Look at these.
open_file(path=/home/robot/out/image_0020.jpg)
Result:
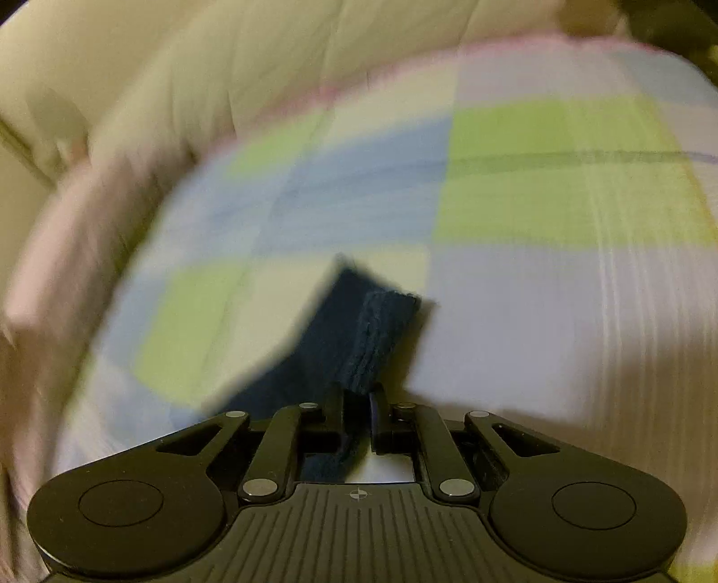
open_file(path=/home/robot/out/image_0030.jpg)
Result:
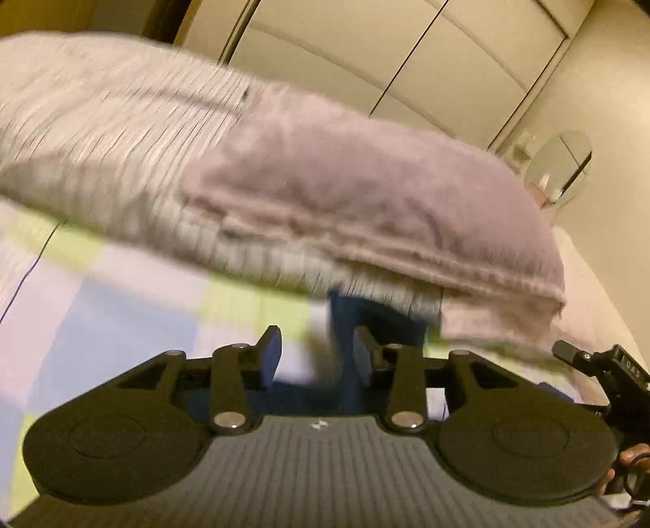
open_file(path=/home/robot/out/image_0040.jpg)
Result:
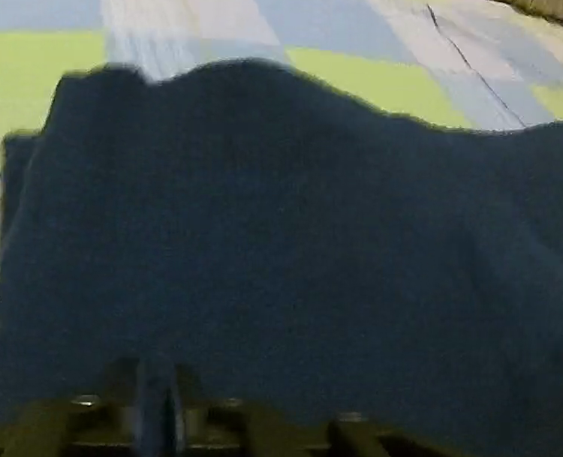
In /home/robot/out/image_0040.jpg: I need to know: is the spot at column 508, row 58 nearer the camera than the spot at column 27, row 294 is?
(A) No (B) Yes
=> A
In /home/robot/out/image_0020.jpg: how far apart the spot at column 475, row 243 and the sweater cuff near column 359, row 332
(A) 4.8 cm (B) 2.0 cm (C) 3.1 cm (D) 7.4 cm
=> D
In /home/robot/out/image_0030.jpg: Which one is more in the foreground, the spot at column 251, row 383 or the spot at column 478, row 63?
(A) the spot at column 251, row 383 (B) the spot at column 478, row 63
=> A
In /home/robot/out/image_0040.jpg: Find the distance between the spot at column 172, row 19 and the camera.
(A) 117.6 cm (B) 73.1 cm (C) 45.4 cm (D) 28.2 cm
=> C
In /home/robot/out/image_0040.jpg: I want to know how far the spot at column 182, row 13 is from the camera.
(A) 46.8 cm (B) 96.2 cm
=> A
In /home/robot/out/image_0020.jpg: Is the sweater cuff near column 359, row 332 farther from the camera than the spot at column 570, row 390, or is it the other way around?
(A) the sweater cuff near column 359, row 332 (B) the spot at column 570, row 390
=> A
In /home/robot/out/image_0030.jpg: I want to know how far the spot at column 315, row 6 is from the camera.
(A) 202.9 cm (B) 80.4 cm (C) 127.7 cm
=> C
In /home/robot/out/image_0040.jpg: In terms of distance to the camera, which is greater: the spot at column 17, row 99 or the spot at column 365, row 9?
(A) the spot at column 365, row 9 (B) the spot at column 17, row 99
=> A
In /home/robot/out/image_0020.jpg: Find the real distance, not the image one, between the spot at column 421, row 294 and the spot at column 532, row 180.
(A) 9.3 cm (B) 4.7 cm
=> A
